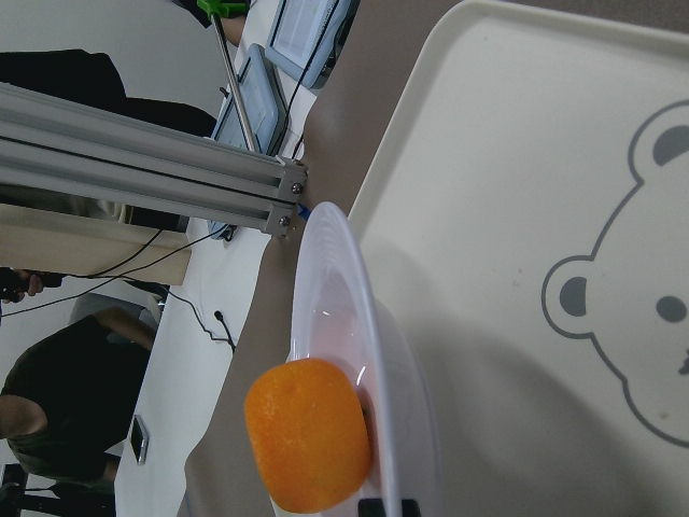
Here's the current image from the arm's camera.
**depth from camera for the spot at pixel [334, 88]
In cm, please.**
I'd say 43.5 centimetres.

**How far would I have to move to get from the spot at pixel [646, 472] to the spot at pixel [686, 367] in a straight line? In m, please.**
My estimate is 0.041 metres.

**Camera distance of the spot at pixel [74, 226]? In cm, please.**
About 89.7 centimetres from the camera.

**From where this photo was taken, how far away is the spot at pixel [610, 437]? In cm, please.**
About 19.4 centimetres.

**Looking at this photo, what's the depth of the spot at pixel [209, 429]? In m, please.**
0.575 metres.

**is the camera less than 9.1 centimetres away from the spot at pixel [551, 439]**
Nope.

